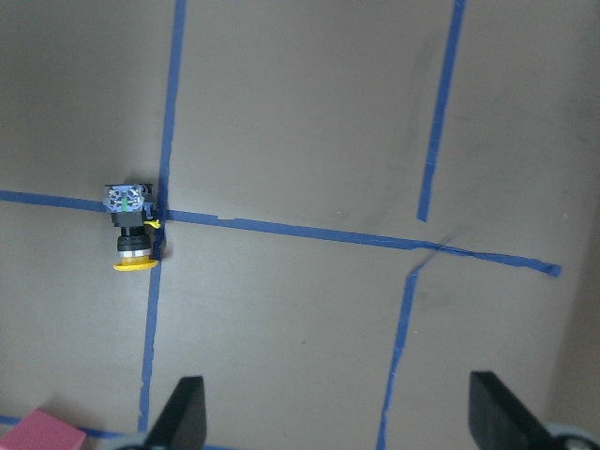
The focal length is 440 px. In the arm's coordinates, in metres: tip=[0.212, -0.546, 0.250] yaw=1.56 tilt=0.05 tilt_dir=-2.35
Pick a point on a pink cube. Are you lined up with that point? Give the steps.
Pink cube: pixel (40, 431)
Going straight down, the gripper lands at: (326, 268)
Gap right in the picture ≈ -0.282 m
Gap up in the picture ≈ -0.154 m
Picture right, in the arm's axes = (cos(yaw), sin(yaw)) = (cos(1.56), sin(1.56)) = (0.011, 1.000)
Picture up, in the arm's axes = (-sin(yaw), cos(yaw)) = (-1.000, 0.011)
Move = gap right * picture right + gap up * picture up = -0.282 * (0.011, 1.000) + (-0.154) * (-1.000, 0.011) = (0.151, -0.284) m
Target = tip + move = (0.212, -0.546) + (0.151, -0.284) = (0.363, -0.830) m
Distance to move = sqrt(0.151^2 + (-0.284)^2) = 0.322 m
Lined up (within 0.02 m)? 0.322 >= 0.02, so no
